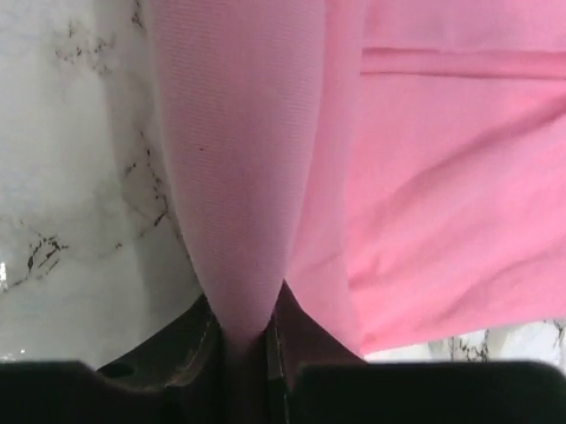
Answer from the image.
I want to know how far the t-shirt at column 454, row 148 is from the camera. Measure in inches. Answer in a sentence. The depth of the t-shirt at column 454, row 148 is 7.1 inches.
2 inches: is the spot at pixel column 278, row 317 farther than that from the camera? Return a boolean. True
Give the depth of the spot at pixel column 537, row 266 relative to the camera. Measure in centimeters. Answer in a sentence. The range from the camera to the spot at pixel column 537, row 266 is 21.3 centimeters.
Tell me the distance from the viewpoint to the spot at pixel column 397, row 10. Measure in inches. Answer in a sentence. From where the picture was taken, the spot at pixel column 397, row 10 is about 6.1 inches away.
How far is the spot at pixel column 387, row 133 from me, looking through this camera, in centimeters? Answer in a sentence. The depth of the spot at pixel column 387, row 133 is 16.7 centimeters.
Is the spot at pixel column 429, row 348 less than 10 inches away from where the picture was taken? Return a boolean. True
